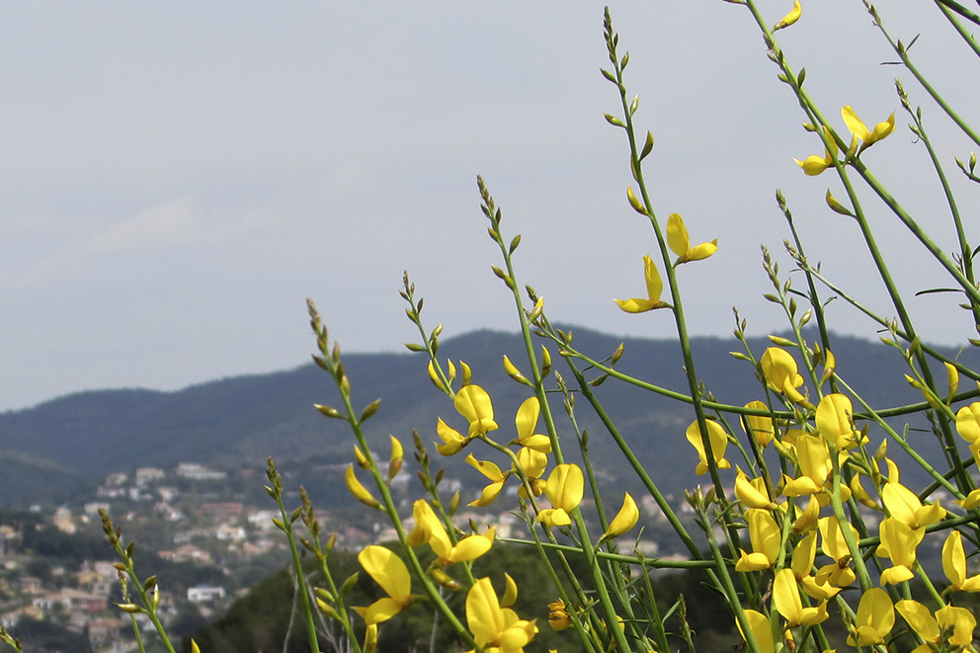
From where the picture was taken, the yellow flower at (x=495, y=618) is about 42.5 cm away.
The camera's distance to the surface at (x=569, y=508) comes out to 43.4 cm.
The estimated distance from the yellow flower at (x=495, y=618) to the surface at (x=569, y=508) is 4.1 cm.
